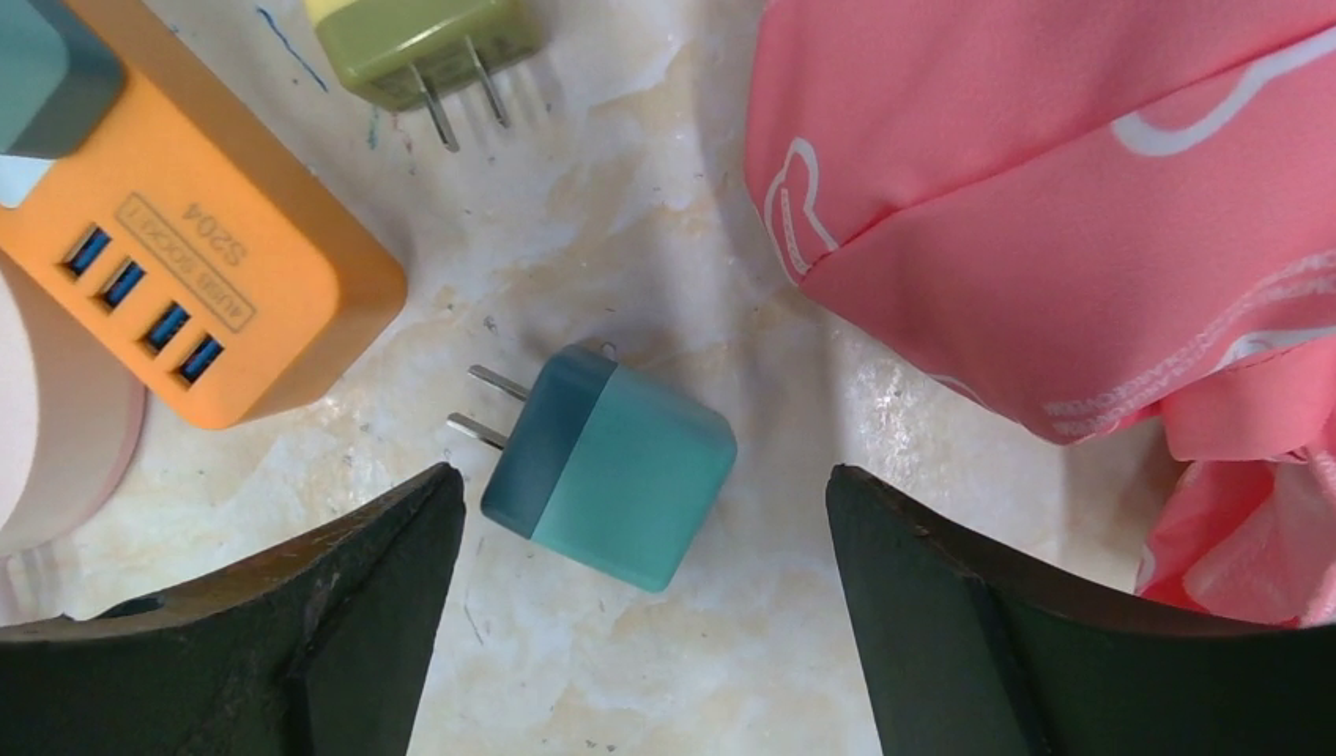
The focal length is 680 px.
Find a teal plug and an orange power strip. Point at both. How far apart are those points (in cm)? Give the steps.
Teal plug: at (619, 455), depth ≈ 14.3 cm
Orange power strip: at (178, 232), depth ≈ 13.7 cm
Offset across the image ≈ 10.0 cm
Depth offset = 14.3 - 13.7 = 0.6 cm
Total distance = √(offset across the image² + depth offset²) = √(10.0² + 0.6²) = 10.0 cm
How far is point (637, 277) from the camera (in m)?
0.163
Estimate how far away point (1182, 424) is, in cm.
11.3
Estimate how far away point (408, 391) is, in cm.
17.1
